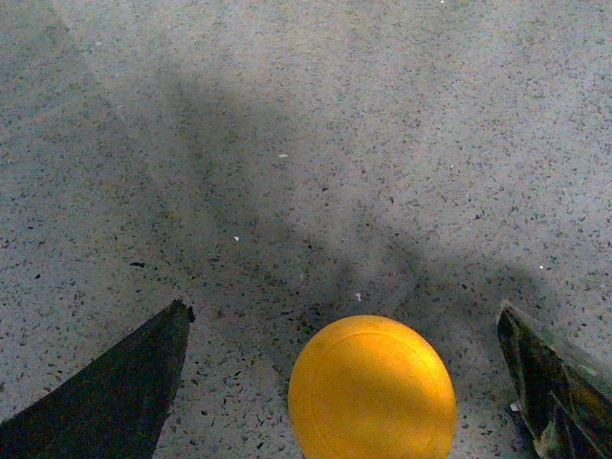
Operator: Tell me the distance between the camera and the yellow button at (373,387). Tell me briefly.
Robot: 0.082 m, roughly.
Operator: Need depth of the spot at (523,263) from the camera. Tell me briefly.
Robot: It's 0.178 m away.
Operator: what depth is the spot at (85,279) at
Tell me briefly.
Robot: Looks like 0.169 m.
Operator: Which is the closer of the two, the spot at (20,46) or the spot at (328,429)? Tell me briefly.
Robot: That would be the spot at (328,429).
Operator: I'd like the distance from the camera to the spot at (295,161). Tell me briefly.
Robot: Roughly 0.206 m.
Operator: How far off is the spot at (139,290) from whoever took this picture? Tell me briefly.
Robot: Maybe 0.168 m.
Operator: Compute the norm of the vector from the spot at (139,290) to the spot at (328,429). Tell me briefly.
Robot: Straight line: 0.120 m.
